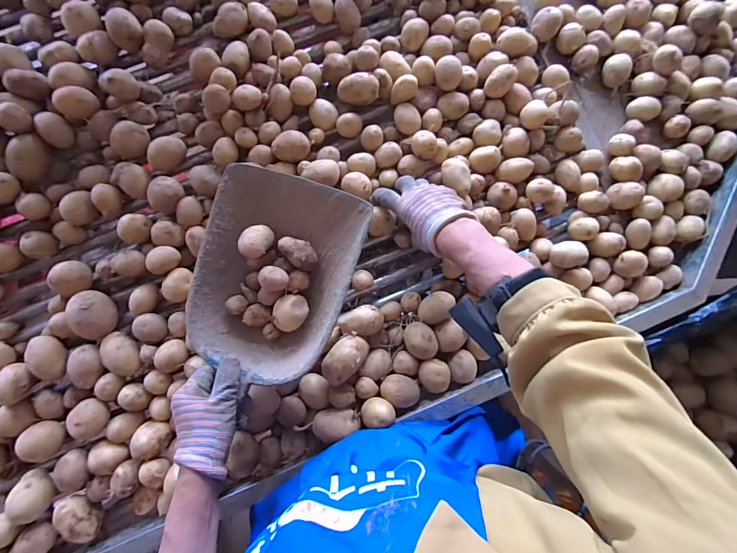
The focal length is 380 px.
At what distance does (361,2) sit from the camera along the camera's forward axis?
0.584 metres

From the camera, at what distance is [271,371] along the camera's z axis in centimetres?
44.6

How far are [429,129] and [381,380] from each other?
0.369 m

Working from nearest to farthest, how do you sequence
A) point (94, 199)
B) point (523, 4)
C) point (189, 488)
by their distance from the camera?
point (189, 488) < point (94, 199) < point (523, 4)

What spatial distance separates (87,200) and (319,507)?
0.524 m

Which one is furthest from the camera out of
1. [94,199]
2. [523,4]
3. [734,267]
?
[734,267]

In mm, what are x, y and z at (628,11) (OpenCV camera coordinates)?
(399, -408, 583)

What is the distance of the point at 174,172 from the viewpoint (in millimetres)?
570

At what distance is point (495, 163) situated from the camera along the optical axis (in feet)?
1.841

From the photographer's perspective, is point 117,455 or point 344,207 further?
point 117,455

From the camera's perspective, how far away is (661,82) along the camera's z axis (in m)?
0.568

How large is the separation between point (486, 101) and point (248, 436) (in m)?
0.585

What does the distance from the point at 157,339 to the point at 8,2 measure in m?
0.579

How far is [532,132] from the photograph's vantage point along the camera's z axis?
1.851ft

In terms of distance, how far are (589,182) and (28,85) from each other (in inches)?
32.40

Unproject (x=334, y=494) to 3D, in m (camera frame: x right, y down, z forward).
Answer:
(-0.026, 0.168, 0.293)

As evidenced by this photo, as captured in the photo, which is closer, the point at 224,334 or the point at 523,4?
the point at 224,334

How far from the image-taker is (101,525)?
1.691 ft

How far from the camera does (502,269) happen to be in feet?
1.306

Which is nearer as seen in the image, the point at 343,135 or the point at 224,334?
the point at 224,334

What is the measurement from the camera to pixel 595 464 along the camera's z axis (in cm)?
26.4

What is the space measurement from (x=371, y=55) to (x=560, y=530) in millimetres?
591

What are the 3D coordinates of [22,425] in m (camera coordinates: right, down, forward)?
(-0.456, 0.197, 0.501)
